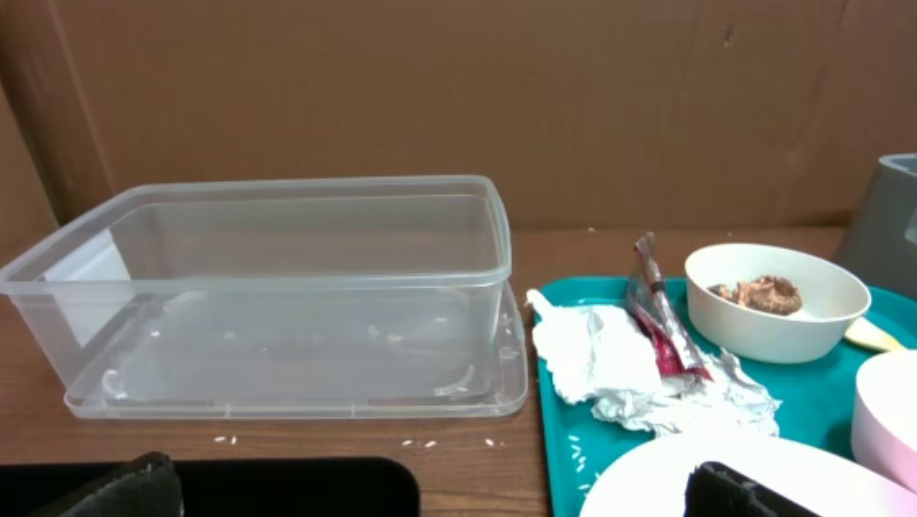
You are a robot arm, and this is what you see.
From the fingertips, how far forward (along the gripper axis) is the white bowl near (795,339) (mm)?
About 235 mm
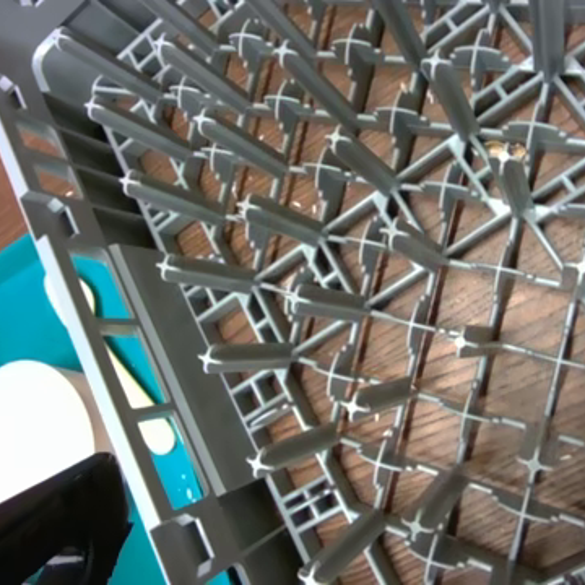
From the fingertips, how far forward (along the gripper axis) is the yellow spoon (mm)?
About 203 mm
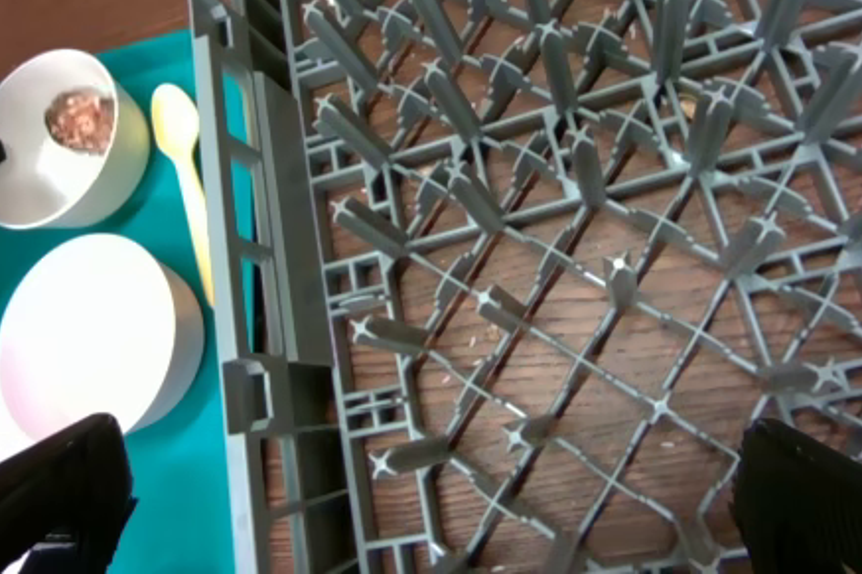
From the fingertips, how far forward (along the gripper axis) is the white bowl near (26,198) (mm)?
About 314 mm
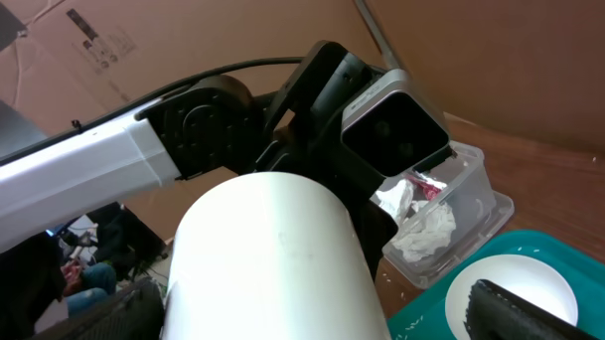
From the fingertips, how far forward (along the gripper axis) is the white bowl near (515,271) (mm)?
About 208 mm
